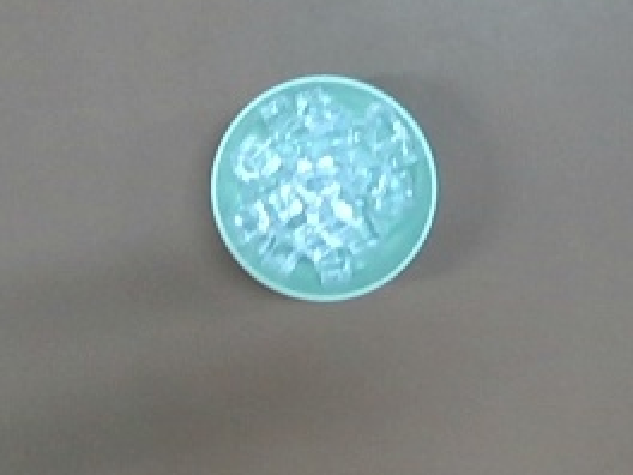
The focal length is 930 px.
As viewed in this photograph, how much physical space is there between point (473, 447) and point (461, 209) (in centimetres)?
16.2

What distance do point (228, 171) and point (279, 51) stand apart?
0.089 metres

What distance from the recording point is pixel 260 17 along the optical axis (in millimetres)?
591

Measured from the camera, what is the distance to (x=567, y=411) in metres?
0.619

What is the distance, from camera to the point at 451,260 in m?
0.608

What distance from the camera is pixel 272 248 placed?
0.567 metres

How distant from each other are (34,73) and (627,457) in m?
0.468

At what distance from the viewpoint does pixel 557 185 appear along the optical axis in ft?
1.957

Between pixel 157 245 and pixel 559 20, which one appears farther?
pixel 157 245

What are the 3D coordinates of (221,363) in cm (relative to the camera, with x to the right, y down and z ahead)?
(-6.3, 8.4, 62.7)

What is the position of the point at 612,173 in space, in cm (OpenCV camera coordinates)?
(19.2, -4.1, 59.3)

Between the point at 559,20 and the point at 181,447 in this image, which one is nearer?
the point at 559,20

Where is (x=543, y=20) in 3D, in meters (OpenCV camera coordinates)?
(0.144, -0.138, 0.581)

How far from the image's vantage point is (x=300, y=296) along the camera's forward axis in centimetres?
56.3

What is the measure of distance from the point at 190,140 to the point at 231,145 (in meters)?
0.058

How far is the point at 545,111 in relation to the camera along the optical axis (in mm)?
589

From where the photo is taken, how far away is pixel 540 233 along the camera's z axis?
602 millimetres

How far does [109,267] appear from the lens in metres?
0.621

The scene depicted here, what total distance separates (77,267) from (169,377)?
9.5 cm

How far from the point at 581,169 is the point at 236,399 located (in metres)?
0.275
